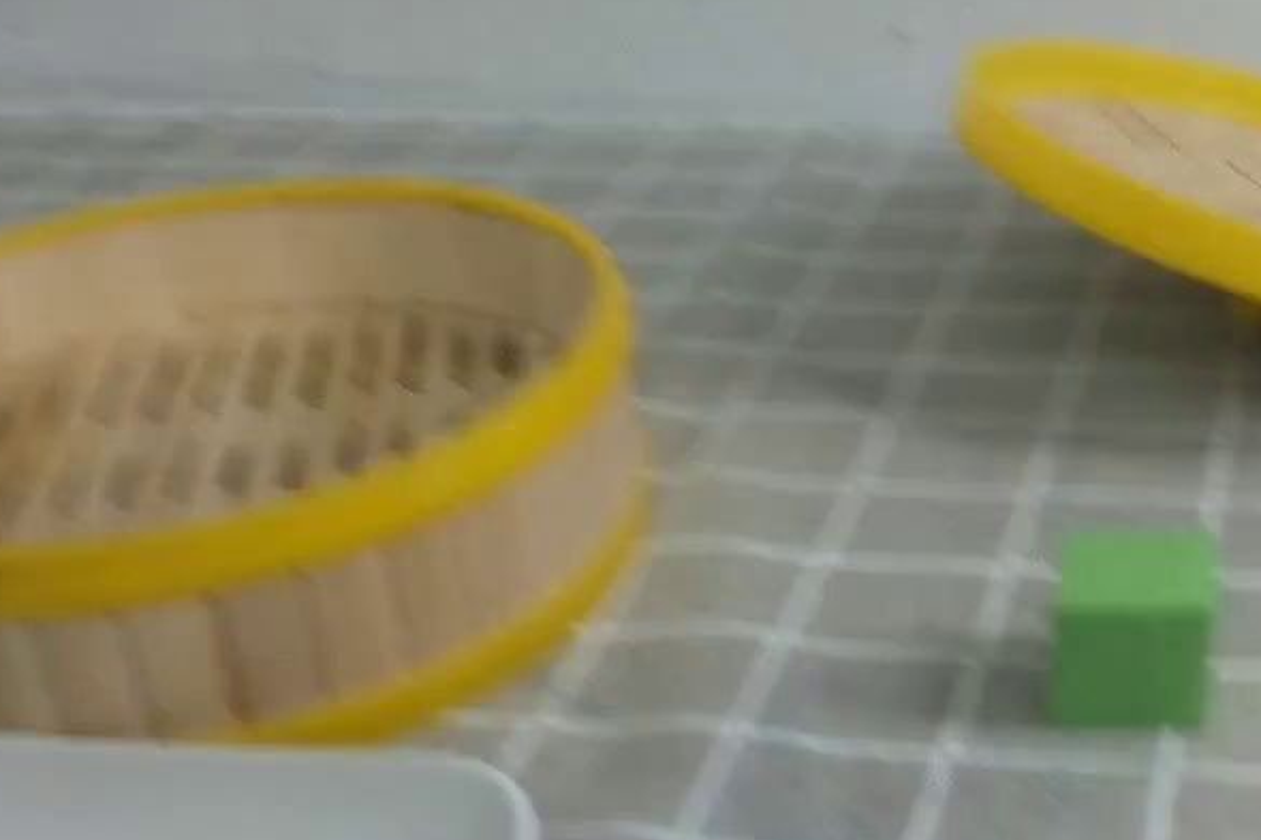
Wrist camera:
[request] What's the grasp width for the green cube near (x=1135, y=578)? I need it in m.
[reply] 0.034 m
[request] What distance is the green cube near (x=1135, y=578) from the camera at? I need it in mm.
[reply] 427 mm
